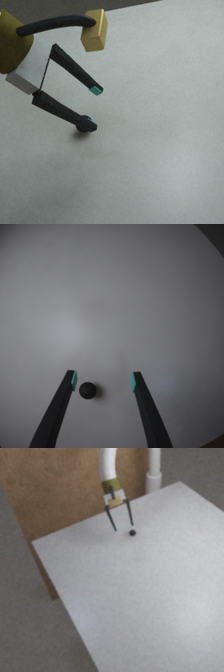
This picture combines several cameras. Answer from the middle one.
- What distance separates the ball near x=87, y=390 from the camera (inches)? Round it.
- About 8 inches
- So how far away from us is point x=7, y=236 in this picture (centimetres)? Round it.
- About 41 centimetres
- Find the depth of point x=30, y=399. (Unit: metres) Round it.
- About 0.26 metres
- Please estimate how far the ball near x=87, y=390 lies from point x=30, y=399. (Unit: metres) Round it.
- About 0.18 metres
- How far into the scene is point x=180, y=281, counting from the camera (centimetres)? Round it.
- About 24 centimetres
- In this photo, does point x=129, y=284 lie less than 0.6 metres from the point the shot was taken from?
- Yep
